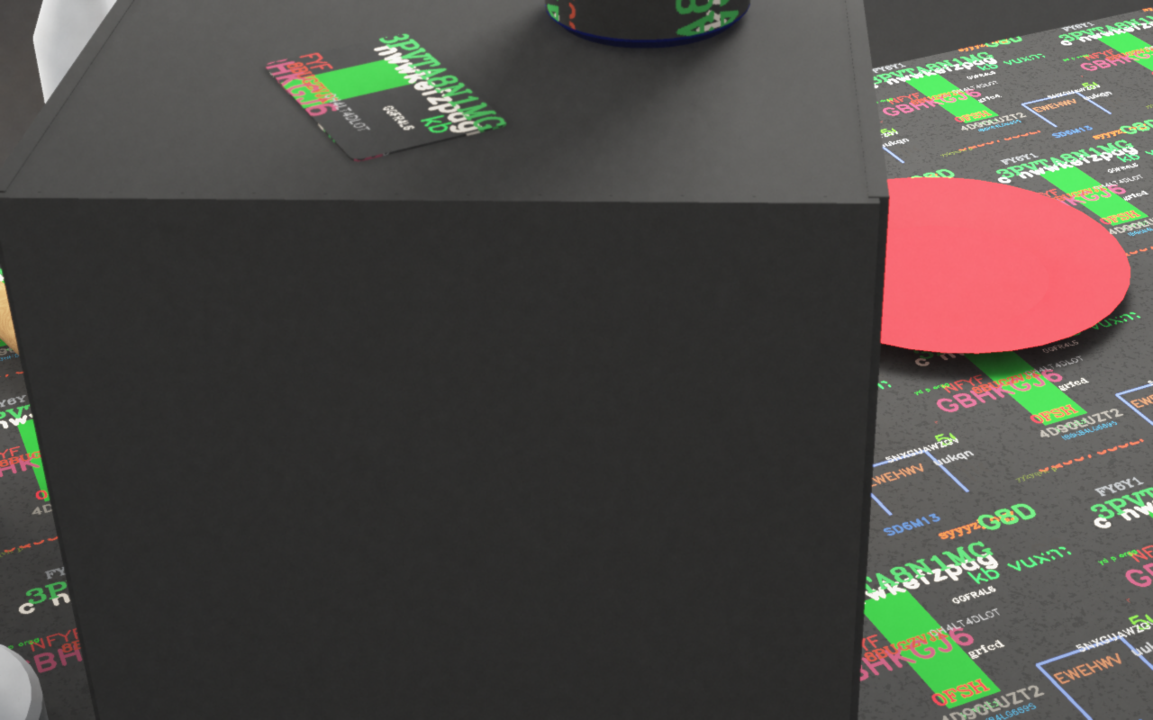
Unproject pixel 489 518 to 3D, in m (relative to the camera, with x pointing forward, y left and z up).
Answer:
(0.665, 0.029, -0.053)

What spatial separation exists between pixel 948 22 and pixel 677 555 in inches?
102.03

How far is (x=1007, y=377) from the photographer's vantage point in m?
1.105

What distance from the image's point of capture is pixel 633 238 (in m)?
0.604

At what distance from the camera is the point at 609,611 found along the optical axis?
0.682m

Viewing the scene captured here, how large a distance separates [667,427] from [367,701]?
0.529 ft

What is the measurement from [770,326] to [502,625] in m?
0.152

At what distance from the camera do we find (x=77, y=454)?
662 millimetres

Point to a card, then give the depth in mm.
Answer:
[384, 97], 664 mm

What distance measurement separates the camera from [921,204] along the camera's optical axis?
1259mm

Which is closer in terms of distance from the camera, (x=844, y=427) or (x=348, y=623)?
(x=844, y=427)

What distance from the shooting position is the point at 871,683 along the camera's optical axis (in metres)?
0.896

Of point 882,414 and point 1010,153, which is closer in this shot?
point 882,414

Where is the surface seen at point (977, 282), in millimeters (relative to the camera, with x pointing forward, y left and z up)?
(1187, -239, 46)

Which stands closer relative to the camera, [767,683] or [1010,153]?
[767,683]

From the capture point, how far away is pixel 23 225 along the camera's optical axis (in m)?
0.617

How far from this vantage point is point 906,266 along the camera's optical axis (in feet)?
3.953

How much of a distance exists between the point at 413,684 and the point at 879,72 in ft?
2.830
